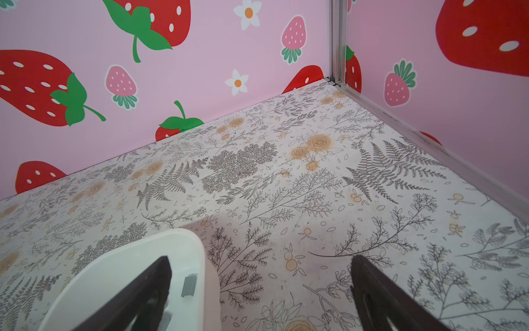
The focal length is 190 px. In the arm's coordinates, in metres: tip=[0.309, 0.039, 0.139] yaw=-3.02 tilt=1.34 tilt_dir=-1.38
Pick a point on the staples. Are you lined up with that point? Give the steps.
Staples: at (189, 285)
Where the gripper would land, going straight down: (296, 324)
Gap right in the image ≈ -0.119 m
Gap up in the image ≈ 0.039 m
Image right, in the arm's axes = (cos(yaw), sin(yaw)) = (cos(-3.02), sin(-3.02)) = (-0.993, -0.121)
Image up, in the arm's axes = (-sin(yaw), cos(yaw)) = (0.121, -0.993)
Move = gap right · image right + gap up · image up = -0.119 · (-0.993, -0.121) + 0.039 · (0.121, -0.993) = (0.123, -0.024) m
Goal = tip + move = (0.309, 0.039) + (0.123, -0.024) = (0.432, 0.015) m
Length of the move = √(0.123² + (-0.024)²) = 0.125 m
Lined up (within 0.02 m)? 0.125 ≥ 0.02, so no
